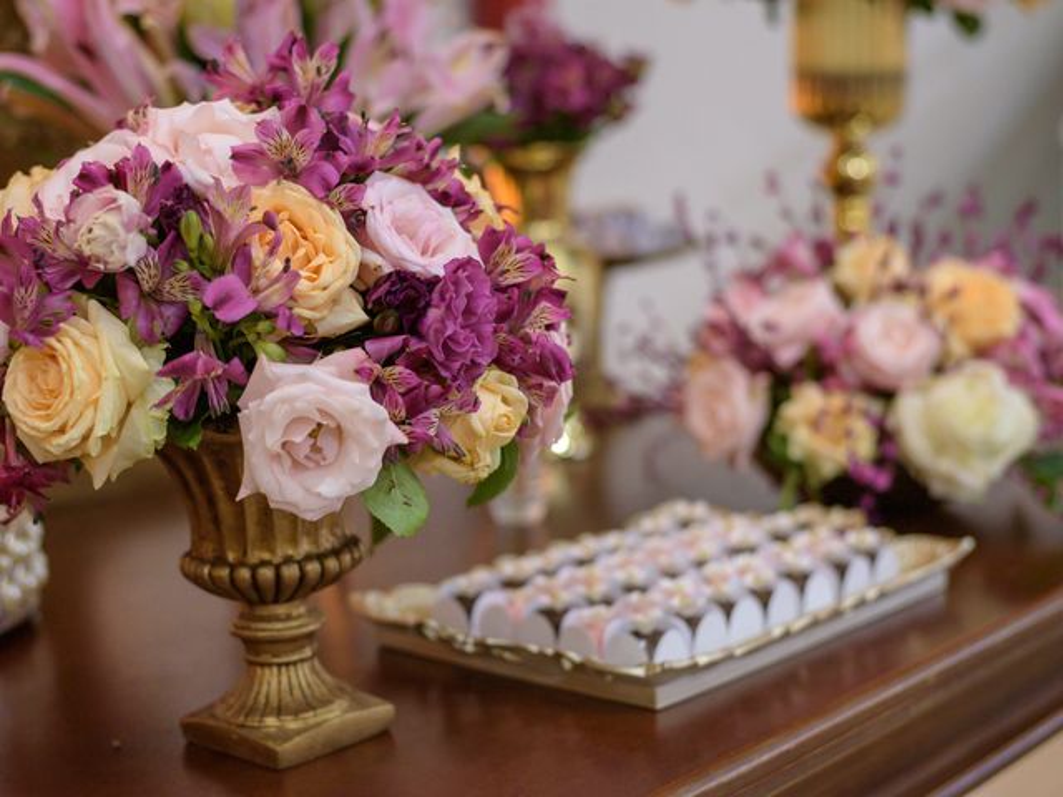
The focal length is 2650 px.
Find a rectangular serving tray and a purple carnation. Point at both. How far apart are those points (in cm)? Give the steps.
Rectangular serving tray: pixel (661, 679), depth ≈ 147.0 cm
Purple carnation: pixel (462, 322), depth ≈ 127.8 cm
Gap across the image ≈ 22.0 cm
Depth gap = 147.0 - 127.8 = 19.2 cm
Distance = √(gap across the image² + depth gap²) = √(22.0² + 19.2²) = 29.2 cm
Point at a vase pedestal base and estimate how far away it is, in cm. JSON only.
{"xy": [293, 736], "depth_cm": 138.4}
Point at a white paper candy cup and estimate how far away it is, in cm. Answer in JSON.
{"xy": [645, 643], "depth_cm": 146.6}
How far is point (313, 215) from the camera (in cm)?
127.7
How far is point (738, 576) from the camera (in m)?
1.586
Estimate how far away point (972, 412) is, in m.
1.902
